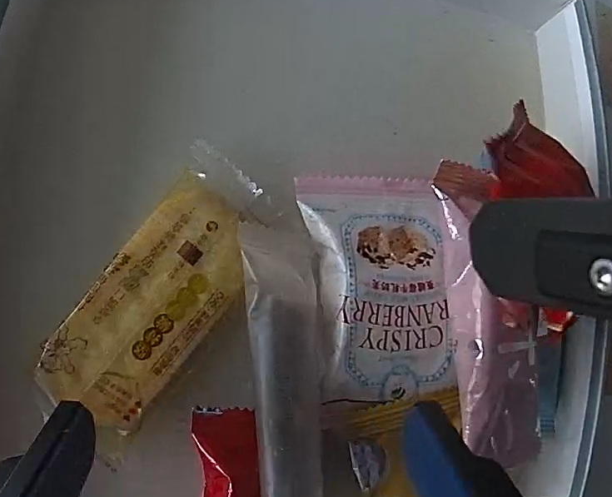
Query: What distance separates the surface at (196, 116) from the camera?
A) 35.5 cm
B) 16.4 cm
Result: B
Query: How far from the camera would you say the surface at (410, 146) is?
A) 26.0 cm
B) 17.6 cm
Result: B
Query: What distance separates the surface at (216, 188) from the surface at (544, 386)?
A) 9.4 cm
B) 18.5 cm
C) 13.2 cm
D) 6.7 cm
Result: C
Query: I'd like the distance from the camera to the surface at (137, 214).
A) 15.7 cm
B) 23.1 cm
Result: A
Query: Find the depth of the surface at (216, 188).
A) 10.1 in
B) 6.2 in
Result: B
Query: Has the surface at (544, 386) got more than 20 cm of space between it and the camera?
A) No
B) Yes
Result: A
